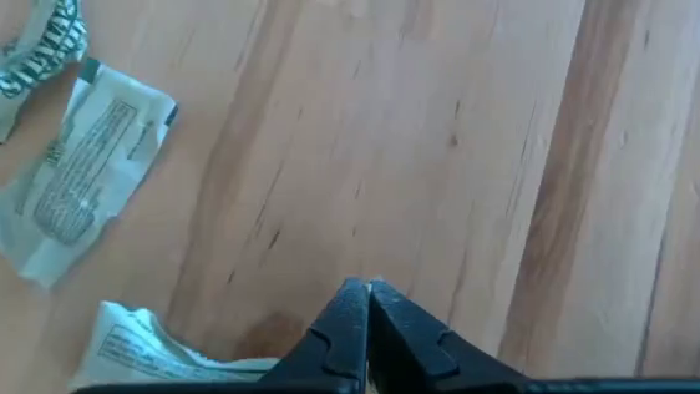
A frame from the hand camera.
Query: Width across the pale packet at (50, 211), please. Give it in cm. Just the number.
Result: 2.5
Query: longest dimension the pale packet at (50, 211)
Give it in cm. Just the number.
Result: 5.9
